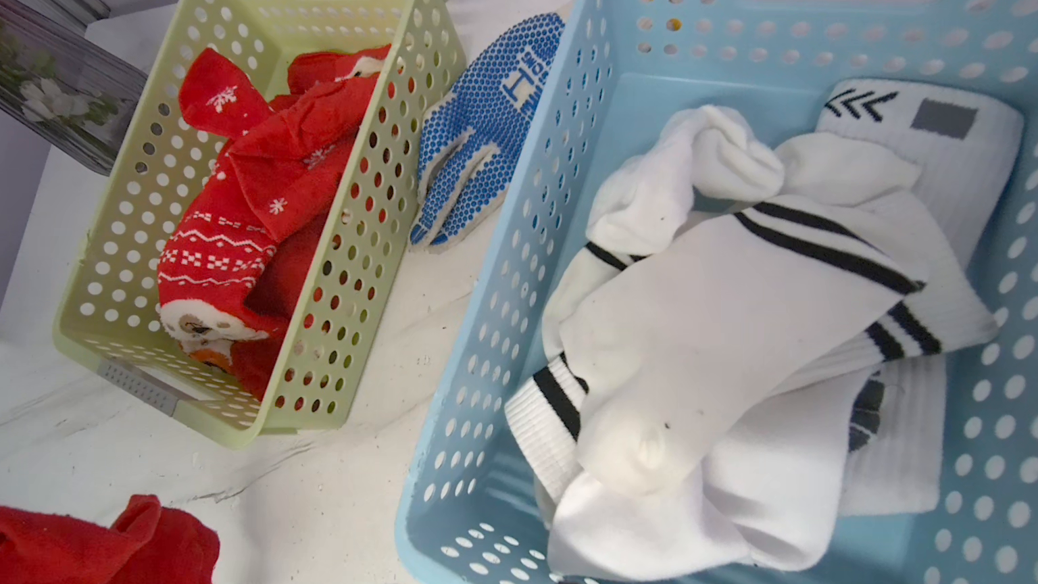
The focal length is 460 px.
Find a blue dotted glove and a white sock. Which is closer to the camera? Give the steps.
Blue dotted glove: at (476, 125), depth ≈ 31.2 cm
White sock: at (706, 153), depth ≈ 22.1 cm
Compare the depths: 22.1 < 31.2
Closer: white sock
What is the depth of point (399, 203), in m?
0.30
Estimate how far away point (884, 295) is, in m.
0.16
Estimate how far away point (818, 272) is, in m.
0.18
